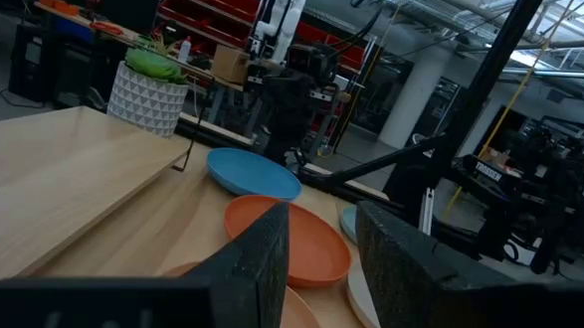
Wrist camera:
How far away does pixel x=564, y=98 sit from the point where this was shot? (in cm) about 444.2 centimetres
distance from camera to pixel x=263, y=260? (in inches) about 2.6 inches
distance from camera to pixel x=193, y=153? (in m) about 0.677 metres
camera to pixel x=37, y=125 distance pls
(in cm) about 42.8 centimetres
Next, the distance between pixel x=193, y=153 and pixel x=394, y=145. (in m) about 4.891 metres
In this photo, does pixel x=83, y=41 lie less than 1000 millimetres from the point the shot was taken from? no
